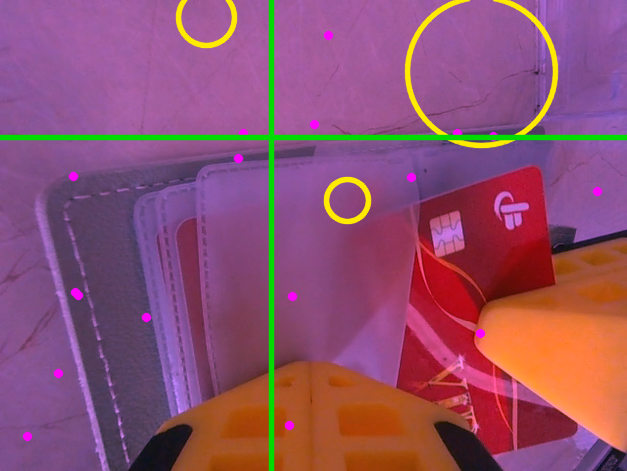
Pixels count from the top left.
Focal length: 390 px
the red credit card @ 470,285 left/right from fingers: Right by 0.044m.
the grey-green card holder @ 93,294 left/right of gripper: Left.
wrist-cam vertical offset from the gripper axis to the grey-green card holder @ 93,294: Up by 0.033m.
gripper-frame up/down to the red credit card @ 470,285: Up by 0.014m.
